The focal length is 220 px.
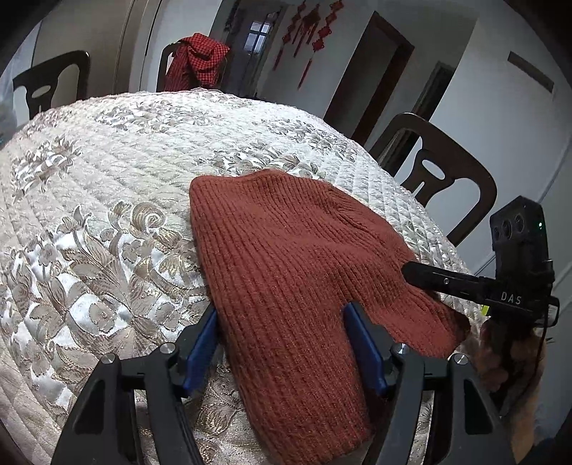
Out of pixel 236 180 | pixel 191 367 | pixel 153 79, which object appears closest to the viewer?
pixel 191 367

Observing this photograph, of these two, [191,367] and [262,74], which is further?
[262,74]

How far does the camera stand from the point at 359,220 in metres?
0.18

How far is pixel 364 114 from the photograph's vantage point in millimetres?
2527

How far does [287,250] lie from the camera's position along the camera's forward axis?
0.12 m

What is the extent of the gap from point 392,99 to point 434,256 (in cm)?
294.1

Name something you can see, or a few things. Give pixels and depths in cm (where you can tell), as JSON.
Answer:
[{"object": "red checked cloth", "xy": [195, 61]}, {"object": "rust-red knitted sweater", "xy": [286, 250], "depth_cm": 12.5}, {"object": "quilted floral table cover", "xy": [89, 215]}]

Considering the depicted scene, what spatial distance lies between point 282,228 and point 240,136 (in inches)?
9.28

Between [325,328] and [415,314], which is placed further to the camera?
[415,314]

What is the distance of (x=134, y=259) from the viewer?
0.413 feet

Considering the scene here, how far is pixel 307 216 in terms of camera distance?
0.17 meters

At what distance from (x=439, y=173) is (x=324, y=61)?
7.359 ft

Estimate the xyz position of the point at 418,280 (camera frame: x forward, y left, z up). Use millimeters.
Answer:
(149, -106, -27)

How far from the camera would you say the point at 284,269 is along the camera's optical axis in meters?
0.12

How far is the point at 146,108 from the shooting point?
307 mm

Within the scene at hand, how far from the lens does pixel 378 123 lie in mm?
2439

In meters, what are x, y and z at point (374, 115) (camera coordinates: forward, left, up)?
(2.421, -1.240, 1.758)

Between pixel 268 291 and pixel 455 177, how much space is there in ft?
2.04
